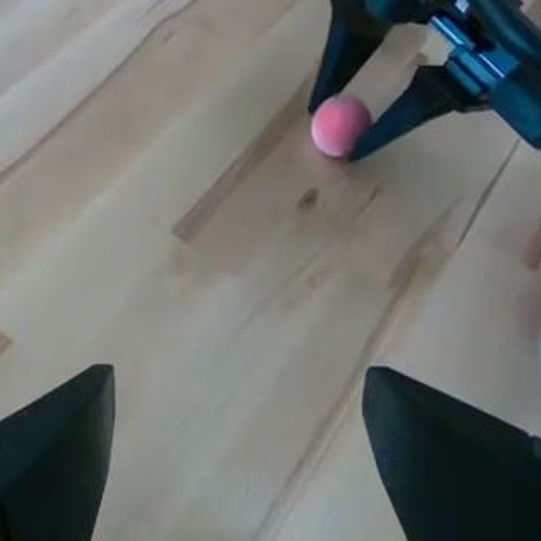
Checking: how far is the pink fruit seen at x=339, y=123 from my camera right now in m?
It's 0.31 m away.
Relative to where the hand is now, is the pink fruit seen at x=339, y=123 left or right?
From what I can see, right.
